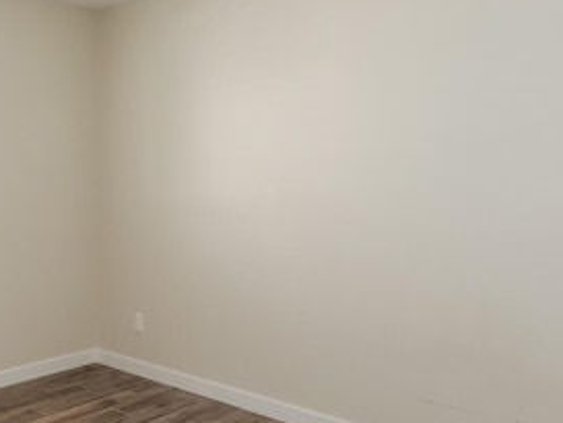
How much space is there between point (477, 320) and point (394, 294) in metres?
0.40

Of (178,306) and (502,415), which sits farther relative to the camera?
(178,306)

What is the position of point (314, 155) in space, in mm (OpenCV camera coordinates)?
(161, -306, 3372)

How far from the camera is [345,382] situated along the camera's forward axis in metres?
3.34

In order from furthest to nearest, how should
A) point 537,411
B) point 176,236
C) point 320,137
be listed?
point 176,236
point 320,137
point 537,411

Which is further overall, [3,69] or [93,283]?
[93,283]

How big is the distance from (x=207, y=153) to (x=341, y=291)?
1.22 m

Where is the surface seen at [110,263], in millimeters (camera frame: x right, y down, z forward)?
(-1274, 377, 4420)

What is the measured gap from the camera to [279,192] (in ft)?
11.6

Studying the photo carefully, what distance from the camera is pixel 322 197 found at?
335cm

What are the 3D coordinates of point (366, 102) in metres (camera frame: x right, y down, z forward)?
(0.41, -0.56, 3.19)

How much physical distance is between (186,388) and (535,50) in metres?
2.79

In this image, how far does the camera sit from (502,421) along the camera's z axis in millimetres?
2882

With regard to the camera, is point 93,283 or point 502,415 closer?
point 502,415

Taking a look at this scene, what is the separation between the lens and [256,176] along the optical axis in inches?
142

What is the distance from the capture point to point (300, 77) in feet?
11.2

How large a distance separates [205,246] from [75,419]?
1267mm

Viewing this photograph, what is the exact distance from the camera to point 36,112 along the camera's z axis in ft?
13.1

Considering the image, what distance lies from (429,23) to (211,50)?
4.57ft

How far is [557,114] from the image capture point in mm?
2687

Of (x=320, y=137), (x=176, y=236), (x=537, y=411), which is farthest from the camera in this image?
(x=176, y=236)

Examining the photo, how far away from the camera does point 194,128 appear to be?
12.8 ft

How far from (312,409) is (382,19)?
2096 millimetres
